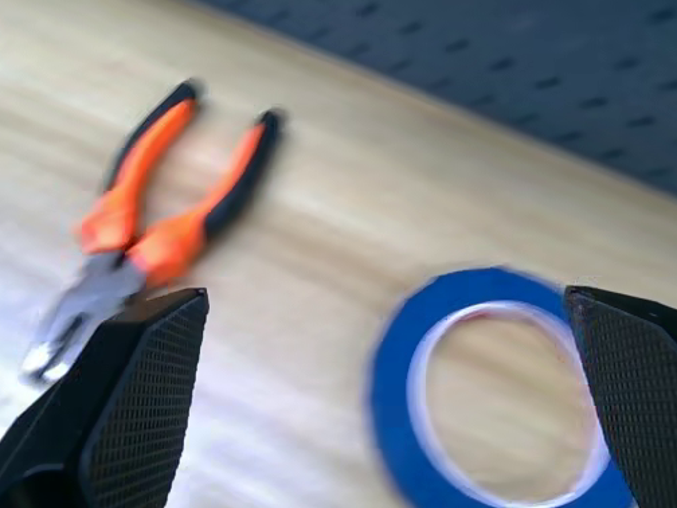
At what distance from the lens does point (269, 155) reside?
0.789 feet

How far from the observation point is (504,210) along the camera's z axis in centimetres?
25.3

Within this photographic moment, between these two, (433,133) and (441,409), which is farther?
(433,133)

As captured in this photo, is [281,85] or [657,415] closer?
[657,415]

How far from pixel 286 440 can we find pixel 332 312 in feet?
0.17

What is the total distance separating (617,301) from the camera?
0.09 meters

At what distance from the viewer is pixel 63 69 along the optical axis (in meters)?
0.25

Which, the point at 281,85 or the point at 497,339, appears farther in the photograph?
the point at 281,85

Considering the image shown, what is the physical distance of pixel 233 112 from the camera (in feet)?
0.83

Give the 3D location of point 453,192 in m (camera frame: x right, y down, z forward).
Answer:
(0.055, -0.029, 0.253)

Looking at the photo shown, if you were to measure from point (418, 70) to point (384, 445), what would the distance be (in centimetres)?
17.4

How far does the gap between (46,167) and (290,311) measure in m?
0.12

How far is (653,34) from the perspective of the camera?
203 mm

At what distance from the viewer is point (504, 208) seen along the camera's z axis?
0.25 m

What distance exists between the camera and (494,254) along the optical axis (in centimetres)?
23.8

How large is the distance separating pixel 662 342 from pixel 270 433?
140mm

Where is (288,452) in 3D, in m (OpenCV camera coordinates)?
(-0.018, 0.069, 0.182)

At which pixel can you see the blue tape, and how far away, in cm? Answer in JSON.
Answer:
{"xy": [496, 419], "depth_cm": 20.0}
